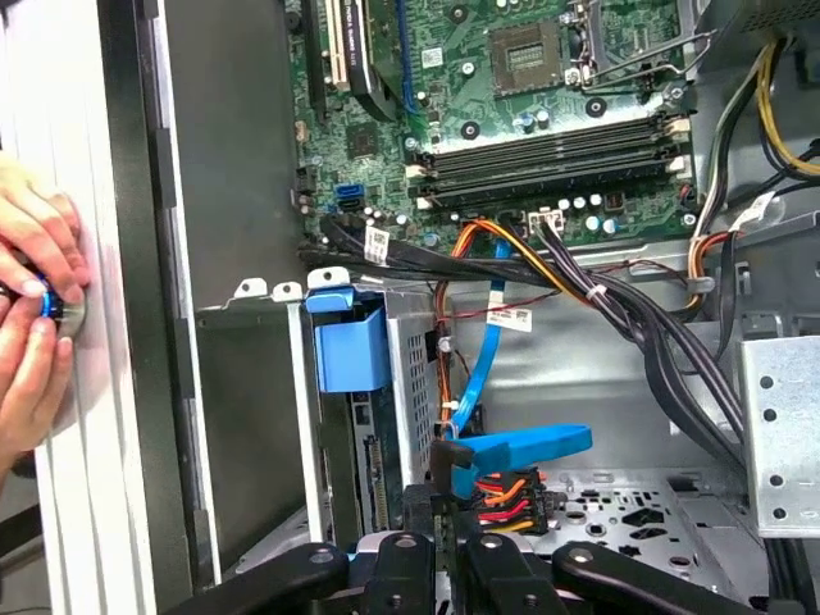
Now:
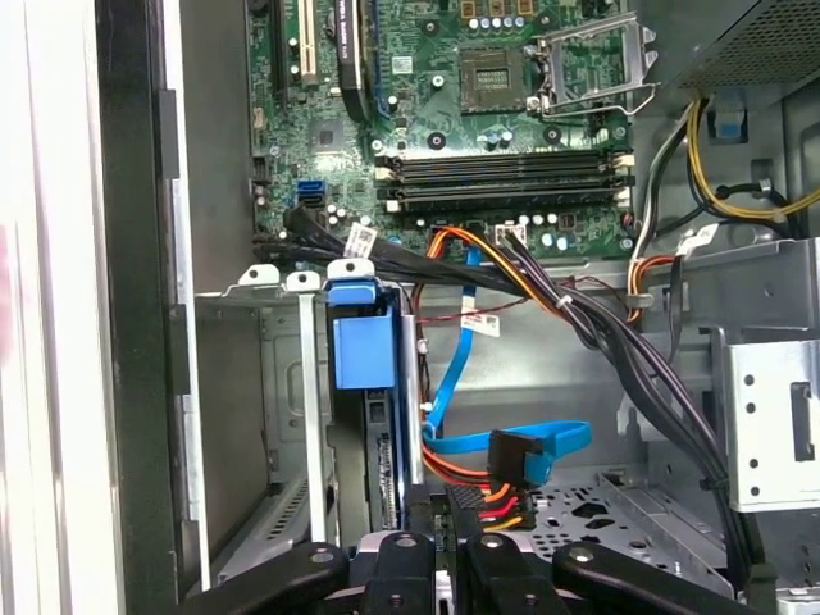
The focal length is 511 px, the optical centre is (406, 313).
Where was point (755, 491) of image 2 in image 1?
[779, 513]
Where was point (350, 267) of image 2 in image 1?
[327, 276]
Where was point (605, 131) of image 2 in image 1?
[658, 95]
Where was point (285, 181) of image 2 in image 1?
[327, 188]
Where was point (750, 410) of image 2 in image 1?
[769, 417]
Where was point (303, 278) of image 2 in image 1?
[287, 289]
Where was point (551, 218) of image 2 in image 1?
[594, 199]
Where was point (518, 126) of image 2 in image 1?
[557, 103]
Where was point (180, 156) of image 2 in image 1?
[176, 187]
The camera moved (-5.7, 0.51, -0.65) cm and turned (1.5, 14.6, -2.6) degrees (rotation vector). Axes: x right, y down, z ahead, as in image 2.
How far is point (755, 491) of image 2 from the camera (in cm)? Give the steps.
Match in image 1: (779, 513)
Lens distortion: small
With the camera's turn undone = (779, 513) rotated by (-1.5, -14.6, 2.6) degrees = (602, 513)
Parallax in x = 602 - 755 = -153 px
Pixels from centre = 602 - 406 = 196 px
Depth = (focal length × move right - pixels from centre × move ahead) / parallax = (511 × (-5.7) - 196 × (-0.65)) / (-153) = (-2912.7 - (-127.4)) / (-153) = -2785.3 / (-153) = 18.2 cm
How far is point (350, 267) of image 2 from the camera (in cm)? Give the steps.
Match in image 1: (327, 276)
Lens distortion: small
With the camera's turn undone = (327, 276) rotated by (-1.5, -14.6, 2.6) degrees = (187, 280)
Parallax in x = 187 - 350 = -163 px
Pixels from centre = 187 - 406 = -219 px
Depth = (focal length × move right - pixels from centre × move ahead) / parallax = (511 × (-5.7) - (-219) × (-0.65)) / (-163) = (-2912.7 - 142.35) / (-163) = -3055.05 / (-163) = 18.7 cm
